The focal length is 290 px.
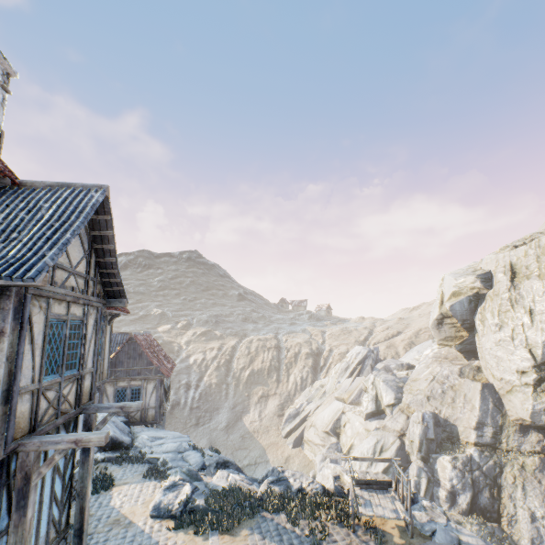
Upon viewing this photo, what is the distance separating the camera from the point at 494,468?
21.2 metres

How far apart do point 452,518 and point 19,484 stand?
25380 millimetres

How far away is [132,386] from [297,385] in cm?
3279

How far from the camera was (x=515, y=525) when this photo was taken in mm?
18670

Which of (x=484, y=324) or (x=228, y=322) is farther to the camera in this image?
(x=228, y=322)

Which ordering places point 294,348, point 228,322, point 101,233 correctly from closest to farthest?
point 101,233, point 294,348, point 228,322

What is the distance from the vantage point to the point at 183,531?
354 inches

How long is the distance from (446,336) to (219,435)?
30470 millimetres

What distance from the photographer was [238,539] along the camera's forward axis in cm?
858

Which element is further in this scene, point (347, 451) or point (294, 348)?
point (294, 348)

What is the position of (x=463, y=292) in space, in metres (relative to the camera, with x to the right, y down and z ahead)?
(19.47, 2.06, 29.71)

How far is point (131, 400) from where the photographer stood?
19687 mm

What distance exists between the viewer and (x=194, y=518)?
9406mm

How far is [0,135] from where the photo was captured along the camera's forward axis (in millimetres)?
9379

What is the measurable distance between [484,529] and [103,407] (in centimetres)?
2488

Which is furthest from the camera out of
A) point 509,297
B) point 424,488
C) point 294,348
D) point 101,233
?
point 294,348

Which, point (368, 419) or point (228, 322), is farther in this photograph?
point (228, 322)

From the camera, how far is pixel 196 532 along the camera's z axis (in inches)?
347

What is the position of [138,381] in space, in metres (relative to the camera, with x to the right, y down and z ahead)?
(-9.16, 7.45, 20.00)

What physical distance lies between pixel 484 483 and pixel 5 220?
3032cm

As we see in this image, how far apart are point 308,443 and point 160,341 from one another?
39.0 metres

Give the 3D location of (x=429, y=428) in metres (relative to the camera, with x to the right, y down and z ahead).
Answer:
(13.55, 13.50, 25.03)

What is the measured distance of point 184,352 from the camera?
2321 inches
